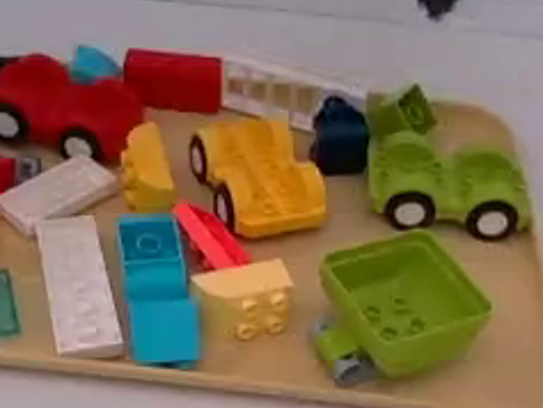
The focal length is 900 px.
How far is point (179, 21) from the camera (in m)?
0.698
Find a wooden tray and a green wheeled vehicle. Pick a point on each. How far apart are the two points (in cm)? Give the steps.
Wooden tray: pixel (512, 379), depth ≈ 45.4 cm
Green wheeled vehicle: pixel (411, 315), depth ≈ 45.2 cm
Difference across the image ≈ 6.1 cm
Depth difference = 45.4 − 45.2 = 0.2 cm
Total distance = √(difference across the image² + depth difference²) = √(6.1² + 0.2²) = 6.1 cm
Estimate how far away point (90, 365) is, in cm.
43.1
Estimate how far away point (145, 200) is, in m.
0.513
